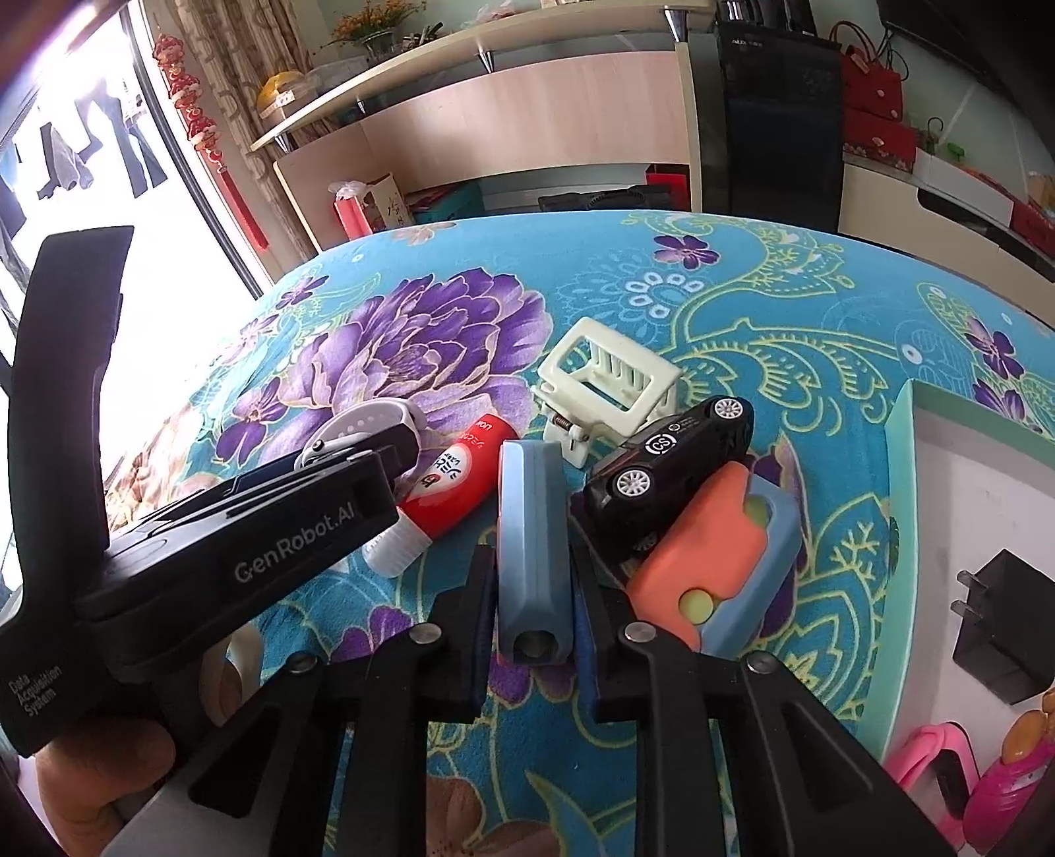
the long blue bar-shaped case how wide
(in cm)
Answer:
Approximately 1.9 cm
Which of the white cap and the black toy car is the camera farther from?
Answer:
The white cap
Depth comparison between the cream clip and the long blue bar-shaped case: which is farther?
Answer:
The cream clip
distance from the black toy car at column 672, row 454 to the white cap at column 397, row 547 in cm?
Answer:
Approximately 9.9 cm
